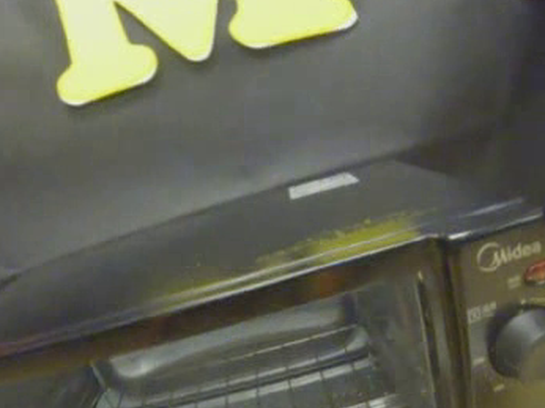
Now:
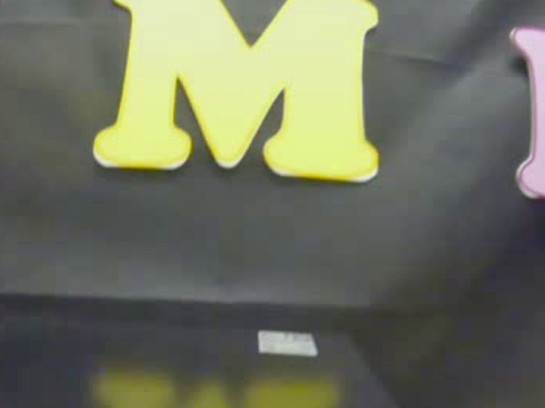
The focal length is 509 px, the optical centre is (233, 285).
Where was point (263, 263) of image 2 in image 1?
[286, 144]
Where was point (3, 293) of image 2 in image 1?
[27, 269]
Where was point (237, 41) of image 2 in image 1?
out of view
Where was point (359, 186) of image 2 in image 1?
[345, 35]
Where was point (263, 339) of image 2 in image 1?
[295, 190]
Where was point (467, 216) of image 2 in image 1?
[469, 27]
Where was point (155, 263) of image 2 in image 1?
[173, 182]
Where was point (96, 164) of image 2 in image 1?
[69, 108]
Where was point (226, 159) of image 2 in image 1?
[196, 54]
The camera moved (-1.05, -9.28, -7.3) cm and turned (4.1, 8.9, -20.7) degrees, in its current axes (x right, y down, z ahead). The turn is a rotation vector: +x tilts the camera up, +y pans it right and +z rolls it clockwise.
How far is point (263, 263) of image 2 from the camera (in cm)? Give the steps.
Same point in image 1: (286, 144)
Lens distortion: too large to triangulate
Estimated depth ≈ 63.5 cm
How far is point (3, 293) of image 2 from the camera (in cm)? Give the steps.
Same point in image 1: (27, 269)
Lens distortion: too large to triangulate
Estimated depth ≈ 60.5 cm
